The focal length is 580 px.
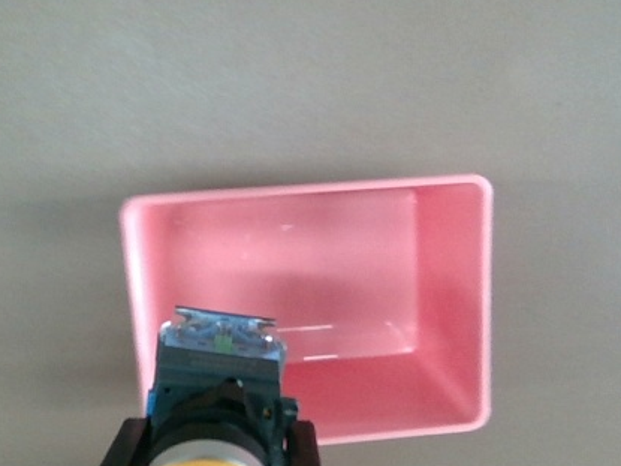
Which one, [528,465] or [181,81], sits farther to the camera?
[528,465]

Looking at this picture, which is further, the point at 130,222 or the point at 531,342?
the point at 531,342

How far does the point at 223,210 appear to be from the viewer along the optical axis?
0.953 ft

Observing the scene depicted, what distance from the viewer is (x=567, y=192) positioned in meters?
0.32

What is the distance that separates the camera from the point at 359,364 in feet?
1.01

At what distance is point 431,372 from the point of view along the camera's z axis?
0.29 metres

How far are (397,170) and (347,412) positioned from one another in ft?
0.40

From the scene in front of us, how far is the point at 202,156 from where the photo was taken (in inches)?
11.25

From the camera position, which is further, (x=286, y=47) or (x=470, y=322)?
(x=286, y=47)

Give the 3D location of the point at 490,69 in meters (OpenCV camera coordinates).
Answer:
(0.089, -0.082, 0.300)

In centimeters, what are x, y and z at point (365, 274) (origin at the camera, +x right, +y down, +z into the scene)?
(2.8, 2.2, 30.7)

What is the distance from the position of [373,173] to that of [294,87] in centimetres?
5.9

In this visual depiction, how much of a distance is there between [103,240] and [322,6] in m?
0.16

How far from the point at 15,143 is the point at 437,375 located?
23.6 cm

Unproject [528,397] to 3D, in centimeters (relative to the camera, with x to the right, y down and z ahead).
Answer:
(12.2, 9.2, 33.3)

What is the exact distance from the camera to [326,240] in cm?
30.1

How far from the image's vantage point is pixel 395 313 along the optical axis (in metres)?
0.31

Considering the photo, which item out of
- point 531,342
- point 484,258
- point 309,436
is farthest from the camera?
point 531,342

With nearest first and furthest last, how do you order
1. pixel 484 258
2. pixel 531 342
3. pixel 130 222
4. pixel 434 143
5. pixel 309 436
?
1. pixel 309 436
2. pixel 130 222
3. pixel 484 258
4. pixel 434 143
5. pixel 531 342

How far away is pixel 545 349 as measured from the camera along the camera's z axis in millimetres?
330

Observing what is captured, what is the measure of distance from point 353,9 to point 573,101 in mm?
123

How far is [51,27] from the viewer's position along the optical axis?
10.46 inches

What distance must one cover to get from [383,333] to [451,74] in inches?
5.42
